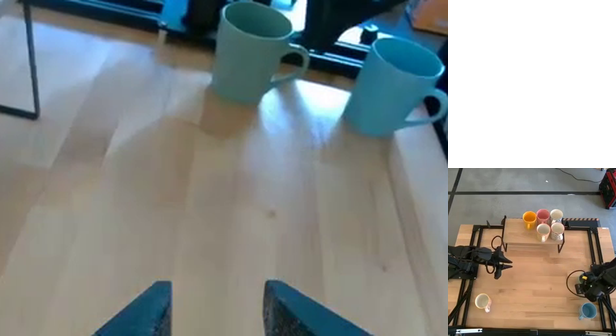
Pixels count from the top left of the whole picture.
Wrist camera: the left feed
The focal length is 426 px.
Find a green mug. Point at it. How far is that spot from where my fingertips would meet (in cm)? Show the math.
Where the fingertips would meet: at (216, 296), depth ~ 11.0 cm
Green mug: at (258, 53), depth ~ 49.7 cm
Ahead = object depth - fingertip depth = 49.7 - 11.0 = 38.7 cm
Right of the fingertips ~ 8.6 cm
Down from the fingertips ~ -21.8 cm
Total distance = sqrt(ahead**2 + right**2 + down**2) = sqrt(38.7**2 + 8.6**2 + (-21.8)**2) = 45.2 cm
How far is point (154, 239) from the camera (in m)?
0.399
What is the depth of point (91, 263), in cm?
37.3
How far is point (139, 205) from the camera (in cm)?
42.3
